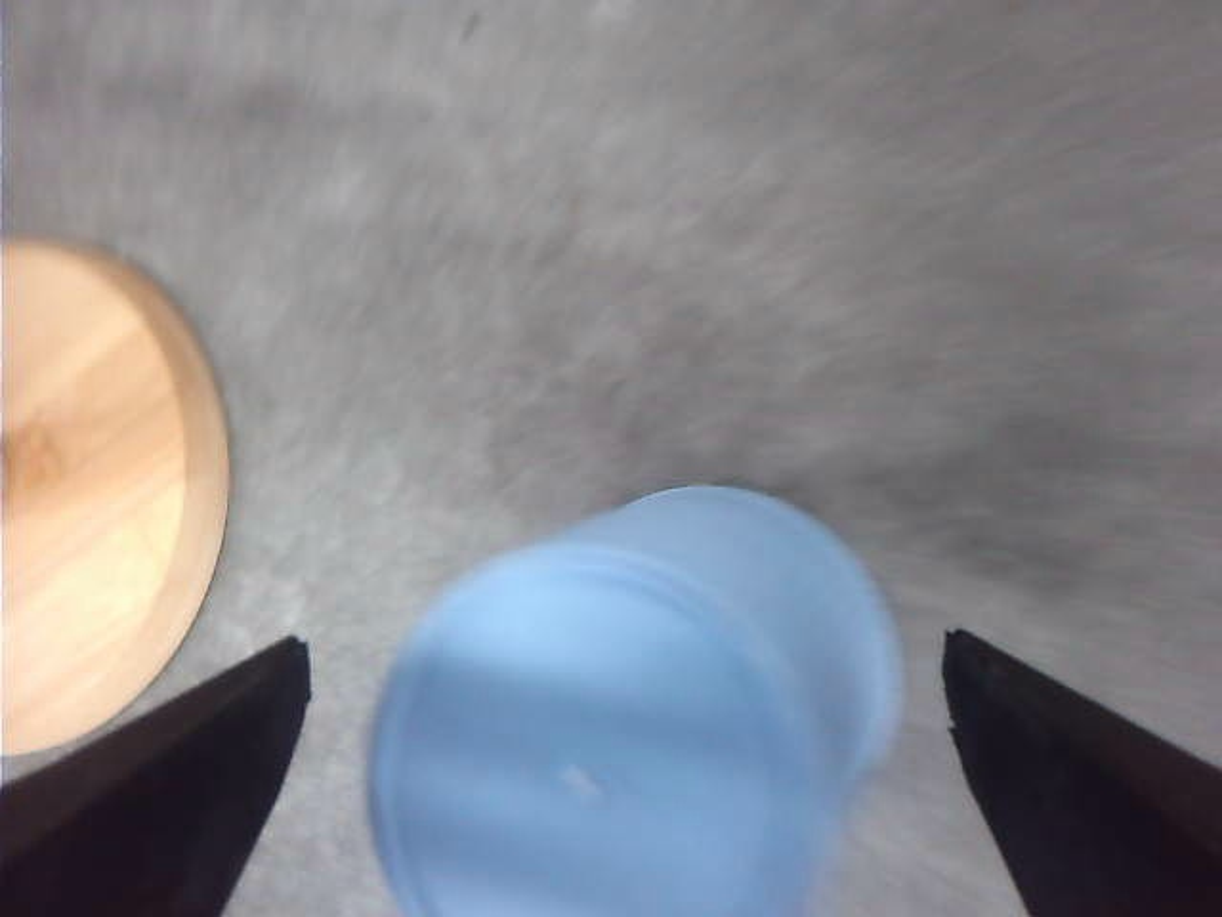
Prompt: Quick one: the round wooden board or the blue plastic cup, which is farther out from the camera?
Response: The round wooden board is more distant.

